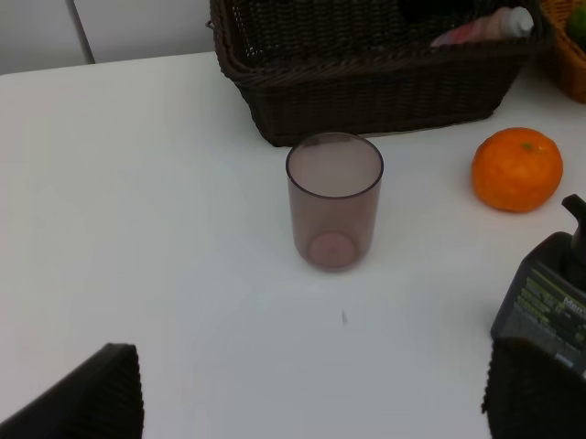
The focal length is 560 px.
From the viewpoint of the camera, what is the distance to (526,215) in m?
0.489

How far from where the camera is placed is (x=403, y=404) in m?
0.384

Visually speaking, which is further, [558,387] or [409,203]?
[409,203]

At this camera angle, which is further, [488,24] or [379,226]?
[488,24]

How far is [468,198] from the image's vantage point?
50.4 cm

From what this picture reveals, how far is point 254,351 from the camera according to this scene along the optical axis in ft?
1.356

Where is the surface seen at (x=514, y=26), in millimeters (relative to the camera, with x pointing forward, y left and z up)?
(514, -202, 174)

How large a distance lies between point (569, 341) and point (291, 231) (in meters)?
0.231

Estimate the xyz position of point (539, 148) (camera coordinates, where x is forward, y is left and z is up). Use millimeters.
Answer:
(464, -204, 57)

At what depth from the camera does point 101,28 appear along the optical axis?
2.219ft

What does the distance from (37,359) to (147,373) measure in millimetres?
85

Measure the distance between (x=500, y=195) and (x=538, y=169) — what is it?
0.118ft

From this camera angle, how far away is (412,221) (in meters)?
0.489

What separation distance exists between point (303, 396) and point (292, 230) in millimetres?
133

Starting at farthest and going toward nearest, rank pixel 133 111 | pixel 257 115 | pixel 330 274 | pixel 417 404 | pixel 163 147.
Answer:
1. pixel 133 111
2. pixel 163 147
3. pixel 257 115
4. pixel 330 274
5. pixel 417 404

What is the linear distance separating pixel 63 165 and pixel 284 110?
226mm

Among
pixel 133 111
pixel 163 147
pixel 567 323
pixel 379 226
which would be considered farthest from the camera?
pixel 133 111

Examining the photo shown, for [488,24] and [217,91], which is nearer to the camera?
[488,24]

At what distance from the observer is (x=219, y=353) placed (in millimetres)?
413

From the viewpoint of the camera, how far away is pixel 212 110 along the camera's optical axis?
0.597 metres

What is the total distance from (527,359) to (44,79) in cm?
65.8

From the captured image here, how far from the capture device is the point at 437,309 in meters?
0.432

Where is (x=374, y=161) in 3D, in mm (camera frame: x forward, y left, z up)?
(400, -59, 40)
